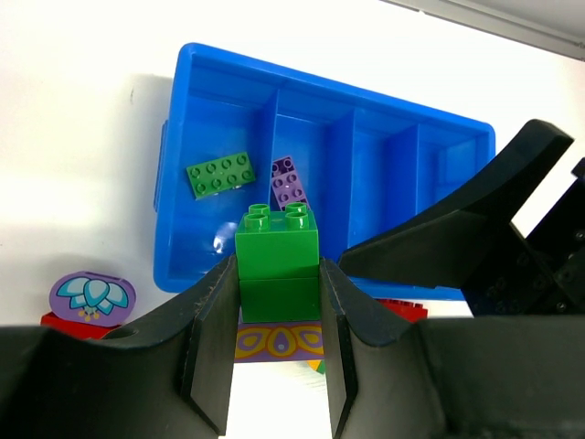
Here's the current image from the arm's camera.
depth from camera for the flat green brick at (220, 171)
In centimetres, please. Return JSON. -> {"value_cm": 35.5}
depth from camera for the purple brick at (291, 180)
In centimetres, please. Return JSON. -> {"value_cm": 36.5}
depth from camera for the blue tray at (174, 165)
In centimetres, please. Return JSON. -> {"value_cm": 27.4}
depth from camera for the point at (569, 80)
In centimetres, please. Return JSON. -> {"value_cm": 60.5}
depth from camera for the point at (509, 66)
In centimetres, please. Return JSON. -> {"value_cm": 55.2}
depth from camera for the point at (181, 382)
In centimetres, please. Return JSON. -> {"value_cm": 6.9}
